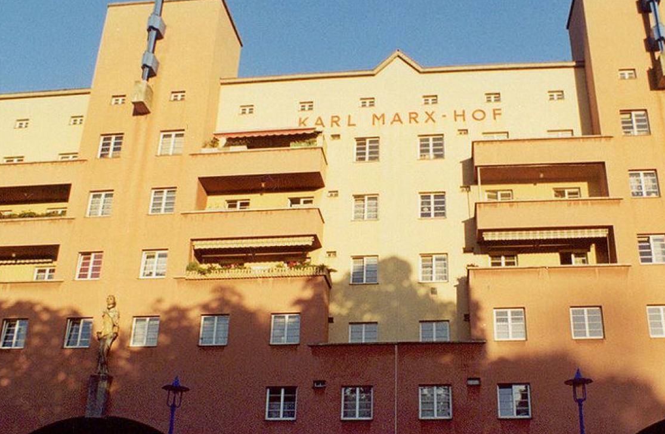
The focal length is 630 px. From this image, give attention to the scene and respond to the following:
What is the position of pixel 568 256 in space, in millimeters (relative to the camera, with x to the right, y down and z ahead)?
(12754, 2123, 33249)

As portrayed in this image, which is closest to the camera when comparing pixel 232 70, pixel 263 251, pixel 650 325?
pixel 650 325

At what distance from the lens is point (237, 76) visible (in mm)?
44393

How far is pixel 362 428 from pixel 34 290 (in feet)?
62.6

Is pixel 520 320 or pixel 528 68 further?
pixel 528 68

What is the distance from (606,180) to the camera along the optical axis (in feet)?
109

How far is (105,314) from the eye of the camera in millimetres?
32666

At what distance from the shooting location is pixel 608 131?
3454cm

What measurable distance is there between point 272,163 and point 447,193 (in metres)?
10.1

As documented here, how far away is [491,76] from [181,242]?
2103cm

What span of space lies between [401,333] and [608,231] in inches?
472

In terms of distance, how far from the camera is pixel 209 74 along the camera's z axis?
40.2 metres

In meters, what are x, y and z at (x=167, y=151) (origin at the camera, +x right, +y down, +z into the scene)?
(-9.64, -3.76, 38.56)

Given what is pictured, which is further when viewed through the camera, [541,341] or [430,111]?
[430,111]

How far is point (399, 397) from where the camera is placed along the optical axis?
28.9m

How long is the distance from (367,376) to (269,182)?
43.8ft

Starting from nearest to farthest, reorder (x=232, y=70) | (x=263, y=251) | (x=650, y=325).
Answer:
1. (x=650, y=325)
2. (x=263, y=251)
3. (x=232, y=70)

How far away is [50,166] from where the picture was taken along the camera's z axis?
3880cm

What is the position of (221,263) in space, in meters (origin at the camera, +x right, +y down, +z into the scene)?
(-6.25, 2.71, 36.38)

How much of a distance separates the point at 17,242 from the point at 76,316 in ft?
21.2

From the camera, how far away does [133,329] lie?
32873 mm

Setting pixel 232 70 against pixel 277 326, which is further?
pixel 232 70

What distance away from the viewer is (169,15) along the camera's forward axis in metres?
43.0
